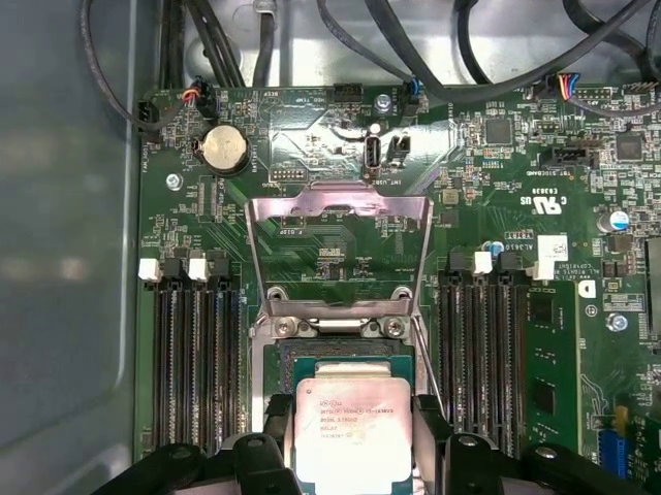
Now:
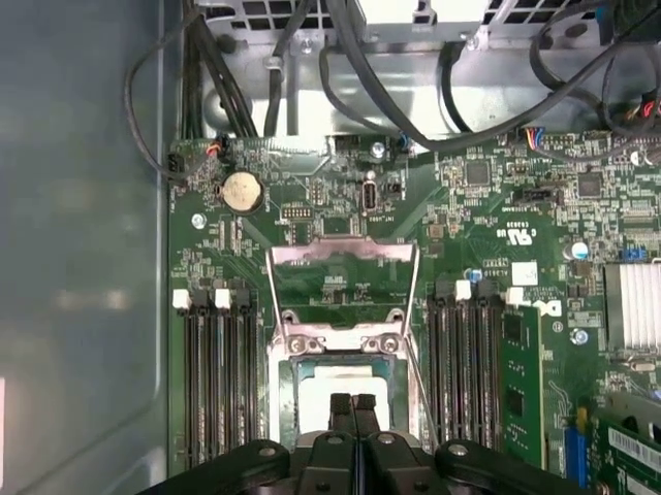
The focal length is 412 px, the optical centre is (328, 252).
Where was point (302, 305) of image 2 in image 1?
[292, 281]
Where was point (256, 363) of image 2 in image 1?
[238, 348]
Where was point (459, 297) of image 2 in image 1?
[477, 271]
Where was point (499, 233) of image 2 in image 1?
[523, 201]
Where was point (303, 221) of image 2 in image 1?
[295, 183]
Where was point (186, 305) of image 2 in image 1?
[155, 277]
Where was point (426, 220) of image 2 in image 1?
[438, 184]
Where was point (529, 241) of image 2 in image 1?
[558, 211]
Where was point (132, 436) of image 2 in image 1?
[84, 430]
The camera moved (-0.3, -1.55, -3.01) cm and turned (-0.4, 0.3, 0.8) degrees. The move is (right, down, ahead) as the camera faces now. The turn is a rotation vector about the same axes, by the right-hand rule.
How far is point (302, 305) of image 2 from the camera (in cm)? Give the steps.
Same point in image 1: (292, 281)
Lens distortion: small
Without the rotation = (292, 281) rotated by (0.4, -0.3, -0.8) degrees = (290, 279)
Parallax in y = 279 − 305 = -26 px
Pixels from centre = 279 − 252 = 27 px
Depth = (focal length × move down − pixels from centre × move ahead) ÷ parallax = (412 × (-1.55) − 27 × (-3.01)) ÷ (-26) = (-638.6 − (-81.27)) ÷ (-26) = -557.33 ÷ (-26) = 21.4 cm
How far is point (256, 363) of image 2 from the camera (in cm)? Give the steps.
Same point in image 1: (238, 348)
Lens distortion: small
Without the rotation = (238, 348) rotated by (0.4, -0.3, -0.8) degrees = (237, 346)
Parallax in x = 237 − 256 = -19 px
Pixels from centre = 237 − 328 = -91 px
Depth = (focal length × move right − pixels from centre × move ahead) ÷ parallax = (412 × (-0.3) − (-91) × (-3.01)) ÷ (-19) = (-123.6 − 273.91) ÷ (-19) = -397.51 ÷ (-19) = 20.9 cm
